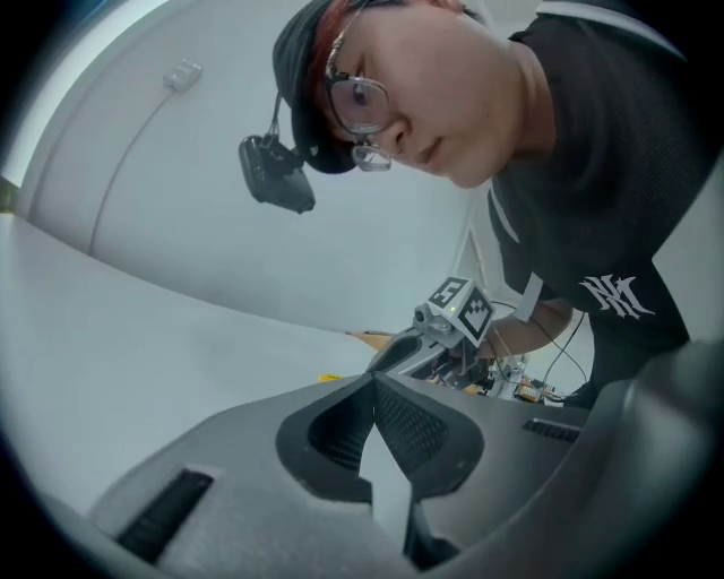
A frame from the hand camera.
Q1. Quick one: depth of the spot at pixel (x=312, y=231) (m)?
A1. 0.546

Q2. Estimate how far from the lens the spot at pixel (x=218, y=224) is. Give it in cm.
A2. 34.9

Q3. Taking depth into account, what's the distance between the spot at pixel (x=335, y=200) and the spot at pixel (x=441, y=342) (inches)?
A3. 22.6

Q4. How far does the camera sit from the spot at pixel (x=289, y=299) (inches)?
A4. 21.6

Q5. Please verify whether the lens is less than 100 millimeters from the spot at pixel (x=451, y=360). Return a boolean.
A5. false

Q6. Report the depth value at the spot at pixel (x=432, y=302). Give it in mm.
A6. 227

